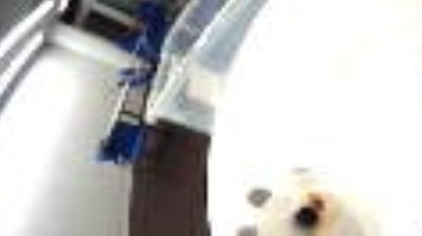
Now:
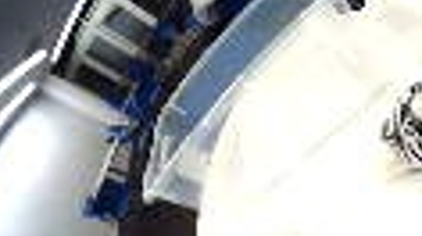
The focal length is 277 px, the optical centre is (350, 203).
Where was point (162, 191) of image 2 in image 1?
[168, 110]
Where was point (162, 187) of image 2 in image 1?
[168, 107]
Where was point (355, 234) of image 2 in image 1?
[394, 156]
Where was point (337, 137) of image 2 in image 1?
[374, 48]
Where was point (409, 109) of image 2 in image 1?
out of view
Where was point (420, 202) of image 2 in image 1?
out of view
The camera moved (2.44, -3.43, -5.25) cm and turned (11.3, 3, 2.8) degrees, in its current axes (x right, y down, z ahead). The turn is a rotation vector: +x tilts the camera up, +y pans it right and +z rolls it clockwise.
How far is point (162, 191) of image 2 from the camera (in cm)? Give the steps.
Same point in image 1: (168, 110)
Lens distortion: too large to triangulate
Depth ≈ 38.2 cm
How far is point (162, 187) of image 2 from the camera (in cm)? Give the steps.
Same point in image 1: (168, 107)
Lens distortion: too large to triangulate
Depth ≈ 37.7 cm
